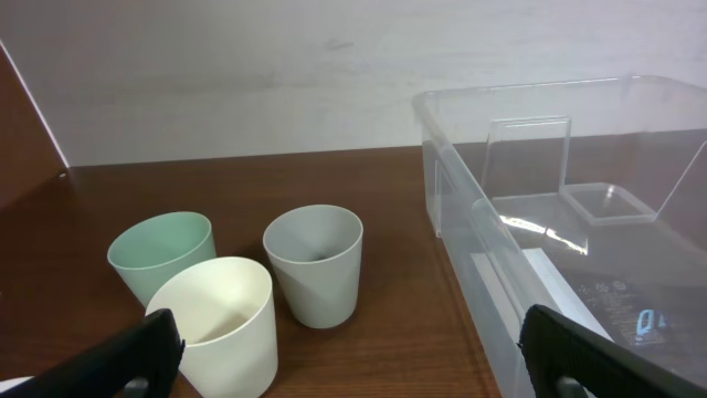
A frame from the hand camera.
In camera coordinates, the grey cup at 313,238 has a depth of 32.3 centimetres.
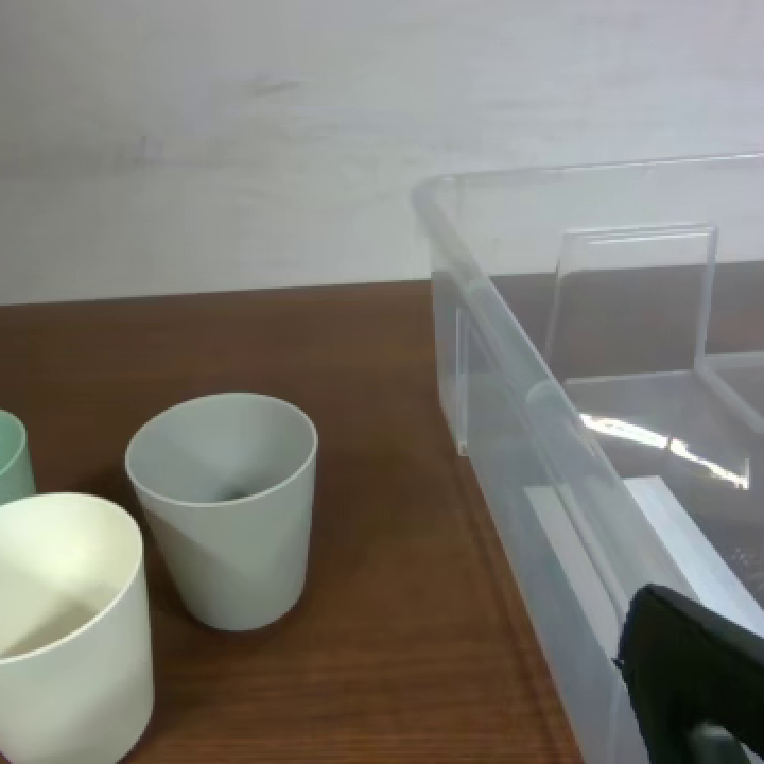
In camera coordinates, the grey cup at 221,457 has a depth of 32.3 centimetres.
